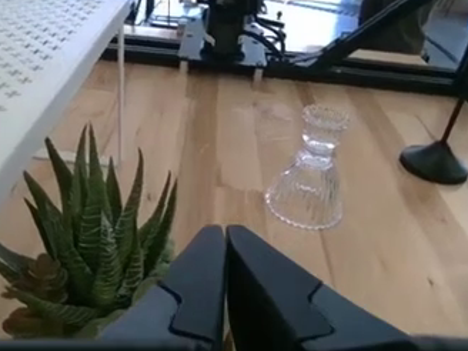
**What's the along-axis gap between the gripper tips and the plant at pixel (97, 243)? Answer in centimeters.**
9.2 centimeters

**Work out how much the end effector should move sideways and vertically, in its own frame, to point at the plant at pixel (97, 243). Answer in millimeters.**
left 51 millimeters, down 49 millimeters

